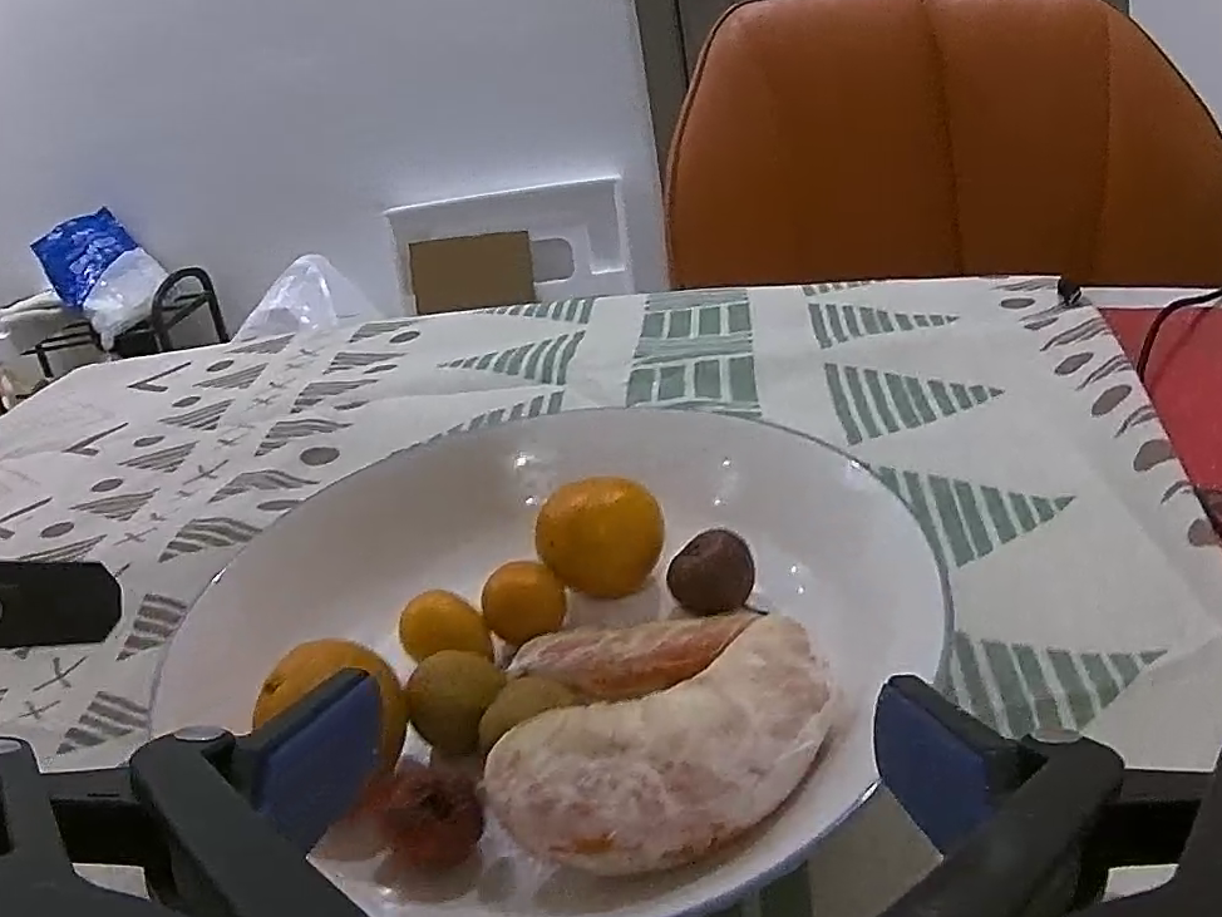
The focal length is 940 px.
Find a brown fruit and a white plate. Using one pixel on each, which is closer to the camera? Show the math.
Brown fruit: pixel (711, 575), depth: about 25.5 cm
White plate: pixel (440, 512), depth: about 30.6 cm
Depths: 25.5 < 30.6
Closer: brown fruit
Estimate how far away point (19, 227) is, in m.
1.898
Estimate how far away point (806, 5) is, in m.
0.696
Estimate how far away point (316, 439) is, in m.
0.416
